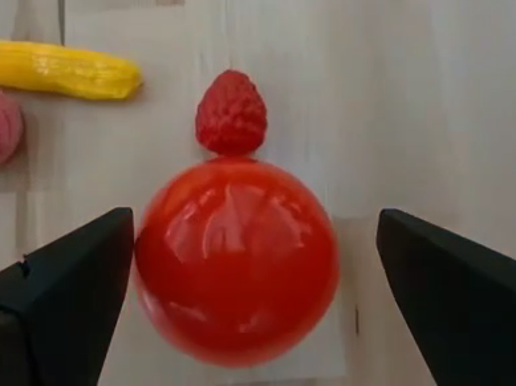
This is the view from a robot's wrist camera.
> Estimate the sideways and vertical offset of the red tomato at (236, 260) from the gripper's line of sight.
left by 6 mm, down by 1 mm
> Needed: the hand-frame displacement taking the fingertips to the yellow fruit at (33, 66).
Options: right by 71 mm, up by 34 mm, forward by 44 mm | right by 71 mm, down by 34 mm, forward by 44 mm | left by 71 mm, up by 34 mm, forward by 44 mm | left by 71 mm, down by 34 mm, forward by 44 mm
left by 71 mm, up by 34 mm, forward by 44 mm
